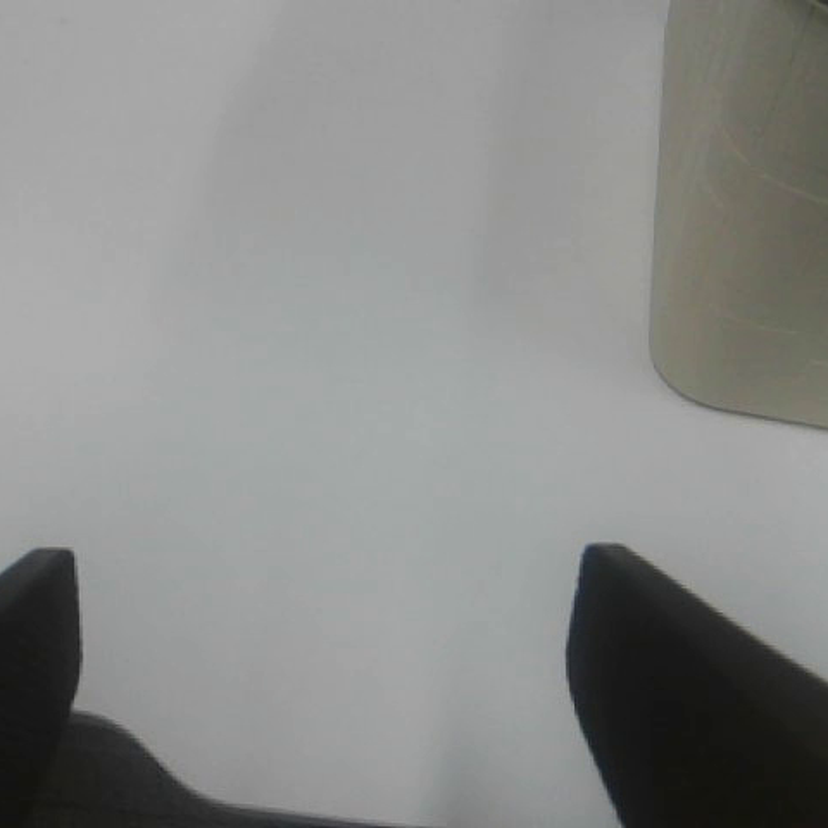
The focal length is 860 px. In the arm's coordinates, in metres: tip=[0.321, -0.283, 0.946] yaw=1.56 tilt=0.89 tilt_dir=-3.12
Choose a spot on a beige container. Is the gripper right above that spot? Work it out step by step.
Beige container: at (765, 190)
Where the gripper would land: (325, 777)
Error right in the picture ~ 0.151 m
Error up in the picture ~ 0.172 m
Picture right, in the arm's axes = (cos(yaw), sin(yaw)) = (cos(1.56), sin(1.56)) = (0.011, 1.000)
Picture up, in the arm's axes = (-sin(yaw), cos(yaw)) = (-1.000, 0.011)
Move = error right * picture right + error up * picture up = 0.151 * (0.011, 1.000) + 0.172 * (-1.000, 0.011) = (-0.170, 0.153) m
Target = tip + move = (0.321, -0.283) + (-0.170, 0.153) = (0.151, -0.130) m
Distance to move = sqrt((-0.170)**2 + 0.153**2) = 0.229 m
Lined up (within 0.02 m)? 0.229 >= 0.02, so no
